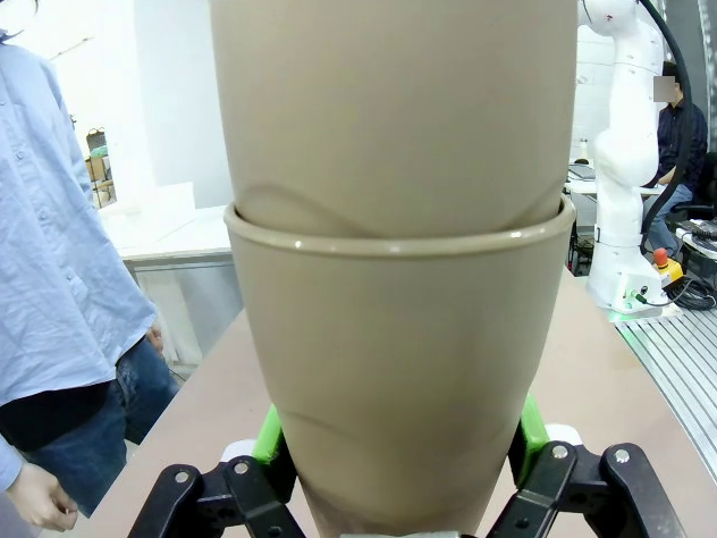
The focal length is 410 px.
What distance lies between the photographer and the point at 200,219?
1.53 m

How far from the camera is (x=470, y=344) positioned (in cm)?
6.8

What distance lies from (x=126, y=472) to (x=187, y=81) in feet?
7.17

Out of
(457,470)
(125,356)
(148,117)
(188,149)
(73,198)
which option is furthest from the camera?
(188,149)

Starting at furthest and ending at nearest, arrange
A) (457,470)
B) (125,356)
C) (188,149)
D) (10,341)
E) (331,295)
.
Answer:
(188,149) → (125,356) → (10,341) → (457,470) → (331,295)

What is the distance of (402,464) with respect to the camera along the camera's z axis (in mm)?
81

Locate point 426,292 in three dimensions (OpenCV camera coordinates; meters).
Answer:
(0.010, 0.004, 0.062)

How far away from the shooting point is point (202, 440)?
404 millimetres

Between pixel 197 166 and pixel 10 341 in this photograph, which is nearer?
pixel 10 341

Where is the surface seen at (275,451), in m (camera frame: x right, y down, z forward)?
(-0.023, 0.050, 0.103)

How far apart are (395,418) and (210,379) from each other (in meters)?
0.50

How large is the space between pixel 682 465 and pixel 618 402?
0.12m

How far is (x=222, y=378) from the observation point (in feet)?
1.70

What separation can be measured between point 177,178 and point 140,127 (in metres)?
0.37

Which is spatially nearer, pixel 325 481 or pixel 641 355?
pixel 325 481

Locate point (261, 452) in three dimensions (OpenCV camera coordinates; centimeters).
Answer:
(-2.6, 4.9, 10.1)

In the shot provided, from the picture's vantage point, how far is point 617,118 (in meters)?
0.70

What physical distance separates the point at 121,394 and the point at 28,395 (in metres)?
0.21

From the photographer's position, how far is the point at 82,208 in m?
0.53

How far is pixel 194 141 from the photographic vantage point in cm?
210.4

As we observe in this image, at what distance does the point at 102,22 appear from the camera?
4.685ft

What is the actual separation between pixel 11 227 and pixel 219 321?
2210mm
